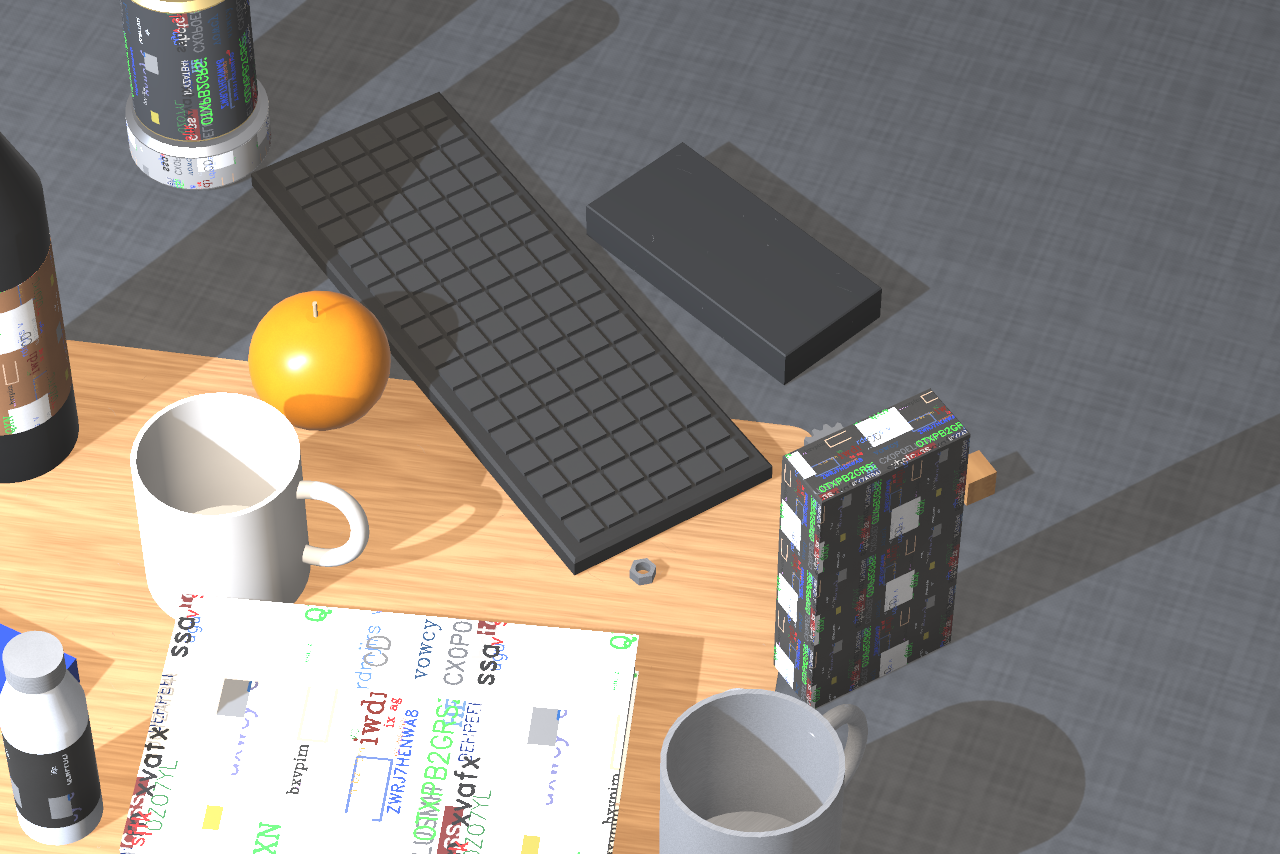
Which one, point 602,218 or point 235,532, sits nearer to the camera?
point 235,532

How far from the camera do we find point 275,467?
2171 mm

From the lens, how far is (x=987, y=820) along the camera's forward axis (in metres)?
2.072

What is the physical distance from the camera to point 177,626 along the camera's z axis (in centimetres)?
211.6

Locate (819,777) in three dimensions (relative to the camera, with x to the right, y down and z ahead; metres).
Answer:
(0.090, 0.177, 2.018)

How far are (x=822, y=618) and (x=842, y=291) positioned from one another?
0.941 feet

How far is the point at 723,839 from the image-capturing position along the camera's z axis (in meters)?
1.944

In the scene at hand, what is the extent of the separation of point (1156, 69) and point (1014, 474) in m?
0.346

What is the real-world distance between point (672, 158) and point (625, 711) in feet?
1.369

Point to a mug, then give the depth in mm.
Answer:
[226,476], 2191 mm

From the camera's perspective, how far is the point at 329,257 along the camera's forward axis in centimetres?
232.2

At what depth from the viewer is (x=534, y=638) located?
83.12 inches

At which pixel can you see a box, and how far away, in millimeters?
(733, 262), 2305 millimeters

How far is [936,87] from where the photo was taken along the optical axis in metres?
2.439

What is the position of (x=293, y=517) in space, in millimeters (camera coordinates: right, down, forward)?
(-184, 48, 2124)

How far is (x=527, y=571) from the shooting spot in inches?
85.94

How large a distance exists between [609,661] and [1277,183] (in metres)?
0.556

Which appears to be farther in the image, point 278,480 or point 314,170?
point 314,170
